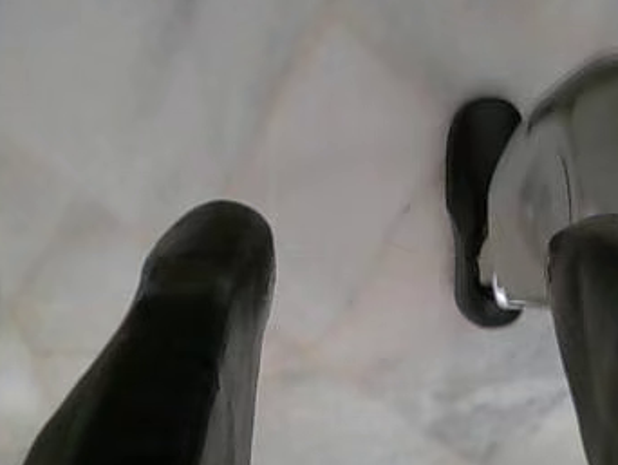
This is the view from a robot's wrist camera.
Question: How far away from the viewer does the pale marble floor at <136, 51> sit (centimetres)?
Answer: Roughly 62.3 centimeters.

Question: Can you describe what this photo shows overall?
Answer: Two dark gripper fingers reach in from the bottom of the view over a pale, marble-like surface. On the right, partly cut off by the edge, is a shiny silver-grey object with a black handle.

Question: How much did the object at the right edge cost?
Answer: Can't tell from the photo.

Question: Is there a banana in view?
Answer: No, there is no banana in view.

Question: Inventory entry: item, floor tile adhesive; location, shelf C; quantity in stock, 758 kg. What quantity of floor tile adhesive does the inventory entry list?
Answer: 758 kg

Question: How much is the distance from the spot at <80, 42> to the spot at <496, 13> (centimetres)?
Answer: My estimate is 34.5 centimeters.

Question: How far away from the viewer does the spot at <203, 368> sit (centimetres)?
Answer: Looks like 6.5 centimeters.

